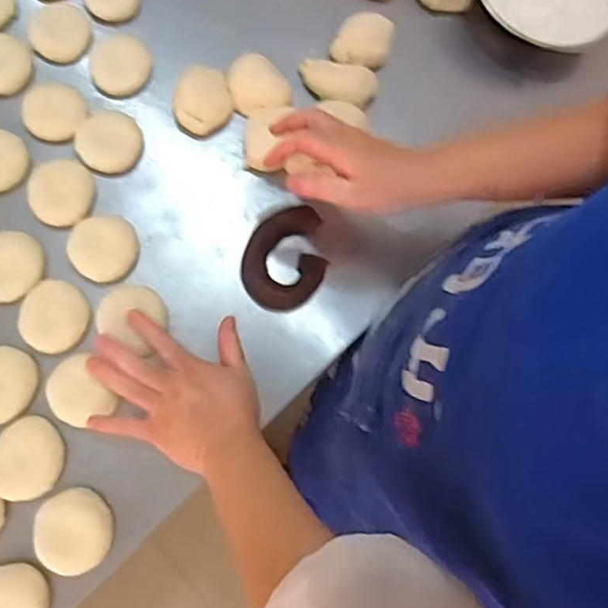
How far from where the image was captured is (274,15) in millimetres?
637

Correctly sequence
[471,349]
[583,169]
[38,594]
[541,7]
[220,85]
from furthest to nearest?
1. [541,7]
2. [220,85]
3. [38,594]
4. [583,169]
5. [471,349]

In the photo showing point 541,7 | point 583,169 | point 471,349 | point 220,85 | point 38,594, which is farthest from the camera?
point 541,7

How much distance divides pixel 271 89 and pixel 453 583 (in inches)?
18.26

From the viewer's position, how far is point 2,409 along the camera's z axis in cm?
53.2

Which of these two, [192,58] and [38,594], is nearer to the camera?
[38,594]

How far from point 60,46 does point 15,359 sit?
13.48 inches

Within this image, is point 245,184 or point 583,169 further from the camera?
point 245,184

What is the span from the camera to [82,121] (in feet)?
1.864

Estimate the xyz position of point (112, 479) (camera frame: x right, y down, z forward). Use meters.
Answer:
(-0.185, 0.163, 0.566)

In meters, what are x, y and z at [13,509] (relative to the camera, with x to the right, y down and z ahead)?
(-0.271, 0.186, 0.542)

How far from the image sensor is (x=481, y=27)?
66.5 centimetres

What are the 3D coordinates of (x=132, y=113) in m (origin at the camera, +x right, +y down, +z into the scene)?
(-0.189, -0.210, 0.590)

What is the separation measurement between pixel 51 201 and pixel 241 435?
29.6cm

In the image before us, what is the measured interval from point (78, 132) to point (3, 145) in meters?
0.080

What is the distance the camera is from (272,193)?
609 mm

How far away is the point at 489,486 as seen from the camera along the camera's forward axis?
0.302m

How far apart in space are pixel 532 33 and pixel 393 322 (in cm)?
41.8

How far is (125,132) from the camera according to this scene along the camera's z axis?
57.3cm

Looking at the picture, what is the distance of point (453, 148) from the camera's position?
0.454 metres

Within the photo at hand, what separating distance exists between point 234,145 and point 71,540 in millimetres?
408

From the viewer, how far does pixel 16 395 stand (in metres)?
0.530
